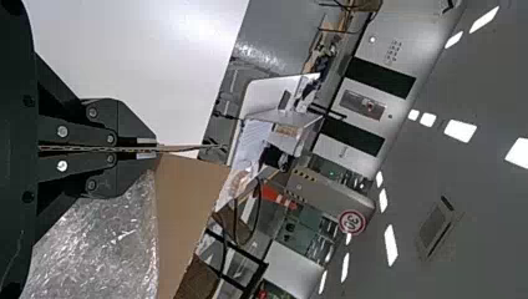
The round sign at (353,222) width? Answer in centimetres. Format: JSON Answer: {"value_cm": 44.7}
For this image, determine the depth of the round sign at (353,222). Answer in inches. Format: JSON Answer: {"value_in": 188.2}
